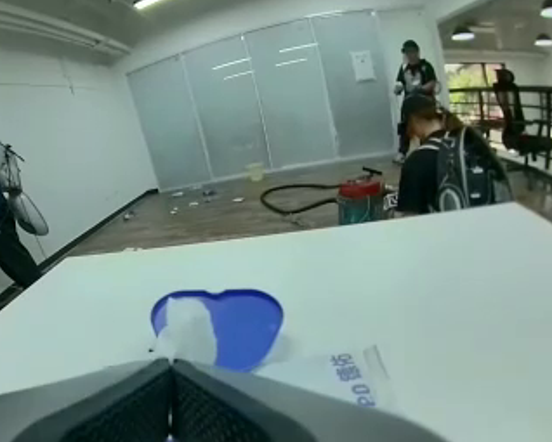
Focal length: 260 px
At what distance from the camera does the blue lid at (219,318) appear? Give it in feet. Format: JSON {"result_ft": 0.7}
